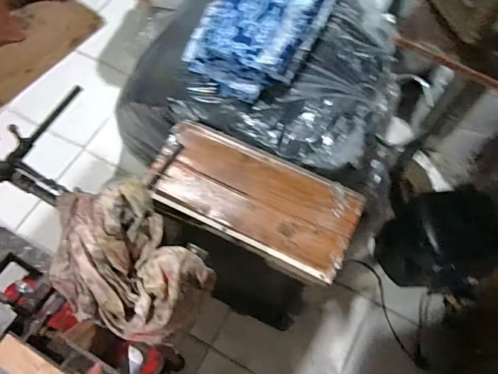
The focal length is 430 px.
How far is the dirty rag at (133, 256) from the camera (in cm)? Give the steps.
Opposite edges: (63, 195), (179, 339)
Physical span ≈ 29.1 cm
Span in the image = √((179 - 63)² + (339 - 195)²) = 185 px
Depth = focal length · physical span / span in the image = 430 · 29.1 / 185 = 67.6 cm
